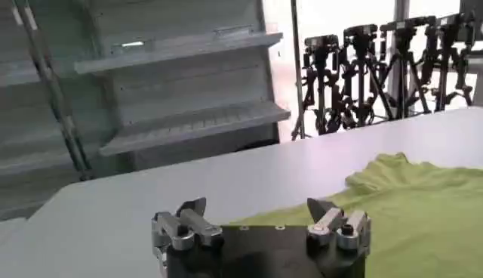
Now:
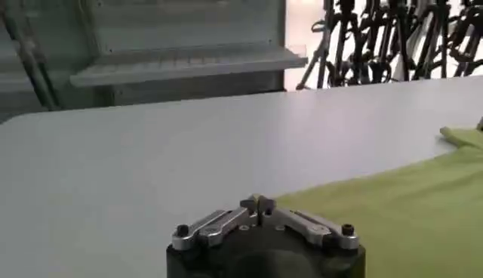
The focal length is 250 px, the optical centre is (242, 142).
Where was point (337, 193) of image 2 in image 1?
[266, 217]
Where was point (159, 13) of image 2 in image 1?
[168, 89]
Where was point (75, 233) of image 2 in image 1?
[106, 254]
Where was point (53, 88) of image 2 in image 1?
[86, 158]
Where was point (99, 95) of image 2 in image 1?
[122, 159]
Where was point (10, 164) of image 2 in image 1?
[65, 218]
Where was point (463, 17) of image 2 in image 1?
[424, 61]
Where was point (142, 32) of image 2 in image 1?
[155, 105]
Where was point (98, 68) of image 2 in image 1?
[120, 138]
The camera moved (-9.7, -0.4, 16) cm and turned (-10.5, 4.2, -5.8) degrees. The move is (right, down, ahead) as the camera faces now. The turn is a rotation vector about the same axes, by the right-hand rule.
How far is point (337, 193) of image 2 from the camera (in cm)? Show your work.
Match in image 1: (266, 217)
Lens distortion: small
With the camera's turn undone = (266, 217) rotated by (10.5, -4.2, 5.8) degrees = (242, 170)
Parallax in x = 242 - 337 = -95 px
Pixels from centre = 242 - 242 = 0 px
Depth = (focal length × move right - pixels from centre × move ahead) / parallax = (250 × (-9.7) - 0 × 16) / (-95) = (-2425 - 0) / (-95) = -2425 / (-95) = 25.5 cm
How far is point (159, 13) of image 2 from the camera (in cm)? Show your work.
Match in image 1: (168, 89)
Lens distortion: small
With the camera's turn undone = (168, 89) rotated by (10.5, -4.2, 5.8) degrees = (151, 28)
Parallax in y = 28 - 13 = 15 px
Pixels from centre = 28 - 142 = -114 px
Depth = (focal length × move down - pixels from centre × move ahead) / parallax = (250 × (-0.4) - (-114) × 16) / 15 = (-100 - (-1824)) / 15 = 1724 / 15 = 114.9 cm
